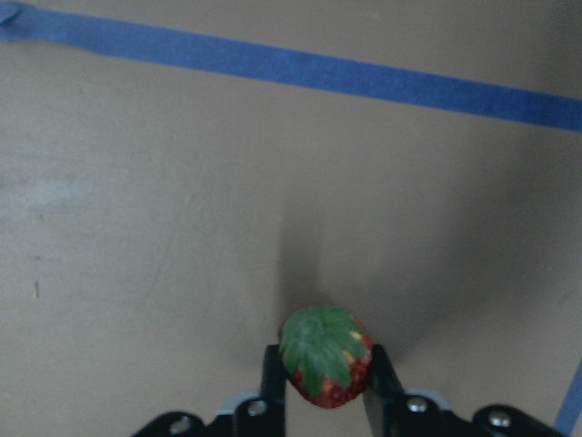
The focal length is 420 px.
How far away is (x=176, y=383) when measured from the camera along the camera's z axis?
16.0 centimetres

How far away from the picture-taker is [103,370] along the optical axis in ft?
0.514

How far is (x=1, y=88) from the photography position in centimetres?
12.5

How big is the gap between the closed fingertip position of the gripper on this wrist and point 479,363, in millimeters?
61

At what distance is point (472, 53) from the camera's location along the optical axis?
0.129m

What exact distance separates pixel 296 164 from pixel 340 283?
46mm

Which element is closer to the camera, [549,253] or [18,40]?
[18,40]

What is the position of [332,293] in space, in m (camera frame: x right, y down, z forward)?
(0.014, 0.026, 0.152)

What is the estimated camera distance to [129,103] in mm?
128

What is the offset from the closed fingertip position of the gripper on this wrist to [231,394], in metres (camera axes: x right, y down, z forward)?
(-0.036, 0.009, 0.002)

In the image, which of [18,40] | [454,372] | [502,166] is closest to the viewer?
[18,40]

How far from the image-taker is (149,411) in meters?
0.164

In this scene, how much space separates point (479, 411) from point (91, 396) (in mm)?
136

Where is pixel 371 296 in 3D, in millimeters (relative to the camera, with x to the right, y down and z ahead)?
(29, 28, 154)

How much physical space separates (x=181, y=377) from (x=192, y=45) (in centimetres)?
11.7

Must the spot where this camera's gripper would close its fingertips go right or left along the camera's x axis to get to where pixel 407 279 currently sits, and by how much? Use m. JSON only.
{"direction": "right", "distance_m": 0.029}

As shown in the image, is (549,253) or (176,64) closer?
(176,64)

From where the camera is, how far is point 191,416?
0.359 feet

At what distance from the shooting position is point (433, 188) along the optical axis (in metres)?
0.142

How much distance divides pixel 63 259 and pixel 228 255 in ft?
0.182

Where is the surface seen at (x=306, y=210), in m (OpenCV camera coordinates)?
(0.005, -0.003, 0.142)

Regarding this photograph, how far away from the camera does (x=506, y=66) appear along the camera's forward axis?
0.131m

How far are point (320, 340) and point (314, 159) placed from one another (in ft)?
0.193

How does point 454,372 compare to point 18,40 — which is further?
point 454,372

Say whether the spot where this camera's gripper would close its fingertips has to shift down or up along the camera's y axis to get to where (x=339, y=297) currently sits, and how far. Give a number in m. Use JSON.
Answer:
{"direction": "up", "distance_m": 0.030}

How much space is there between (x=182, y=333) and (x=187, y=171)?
6.0cm

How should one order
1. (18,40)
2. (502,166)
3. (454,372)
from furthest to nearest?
(454,372) > (502,166) > (18,40)
